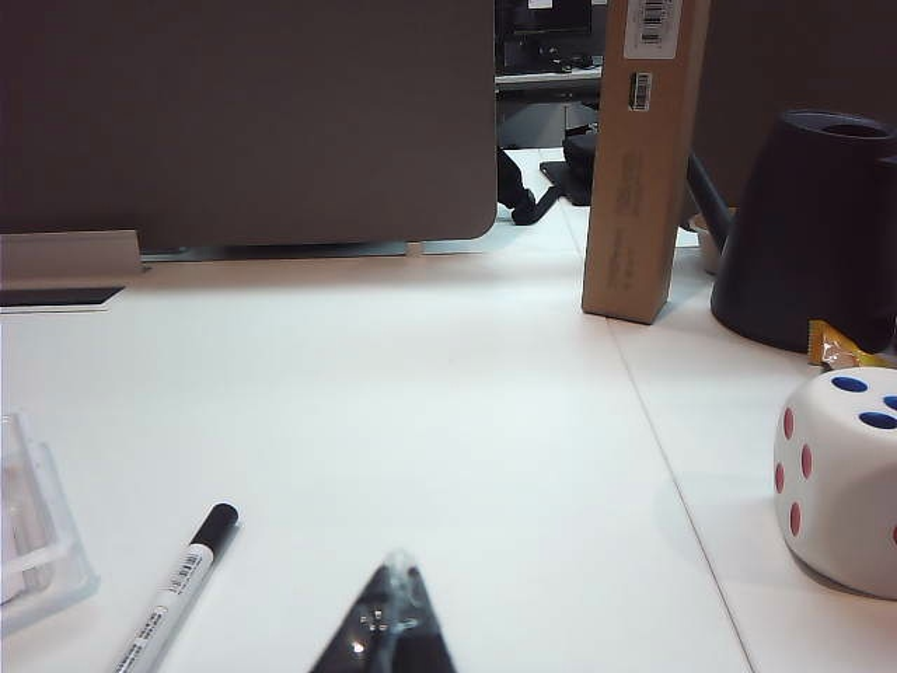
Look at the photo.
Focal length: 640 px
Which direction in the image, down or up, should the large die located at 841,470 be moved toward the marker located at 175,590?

down

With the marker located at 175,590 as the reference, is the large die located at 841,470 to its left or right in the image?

right

